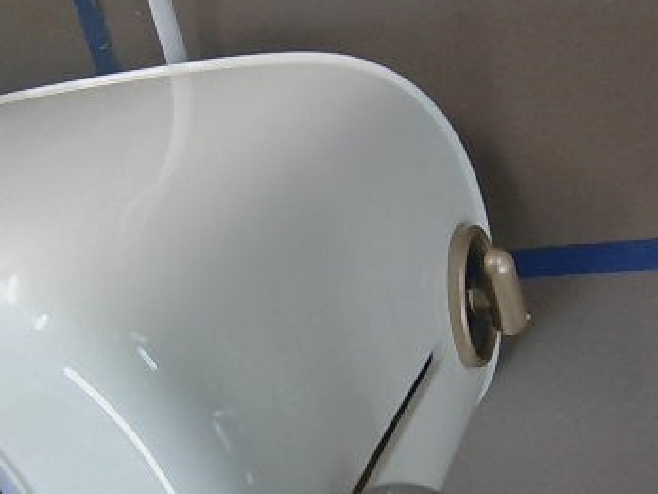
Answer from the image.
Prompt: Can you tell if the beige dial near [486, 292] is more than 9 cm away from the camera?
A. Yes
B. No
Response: A

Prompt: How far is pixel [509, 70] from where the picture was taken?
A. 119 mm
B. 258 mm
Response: B

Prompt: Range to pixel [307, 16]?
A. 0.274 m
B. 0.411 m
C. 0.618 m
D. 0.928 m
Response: A

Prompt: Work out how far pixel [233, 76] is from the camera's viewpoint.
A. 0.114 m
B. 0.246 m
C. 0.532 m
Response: B

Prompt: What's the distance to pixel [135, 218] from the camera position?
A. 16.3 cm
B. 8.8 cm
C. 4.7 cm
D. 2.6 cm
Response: A

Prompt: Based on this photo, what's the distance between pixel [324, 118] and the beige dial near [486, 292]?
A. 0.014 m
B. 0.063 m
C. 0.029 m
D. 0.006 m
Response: B

